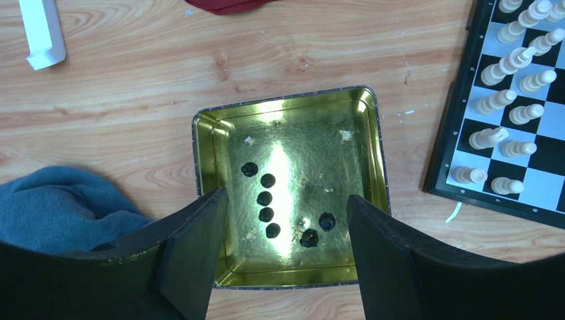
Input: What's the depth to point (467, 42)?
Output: 27.4cm.
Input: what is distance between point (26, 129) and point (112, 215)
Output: 18.9cm.
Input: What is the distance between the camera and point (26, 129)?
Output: 35.9cm.
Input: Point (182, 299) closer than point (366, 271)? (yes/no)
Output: Yes.
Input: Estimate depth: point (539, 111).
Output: 23.6cm.
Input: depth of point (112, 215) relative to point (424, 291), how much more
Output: 22.9cm.
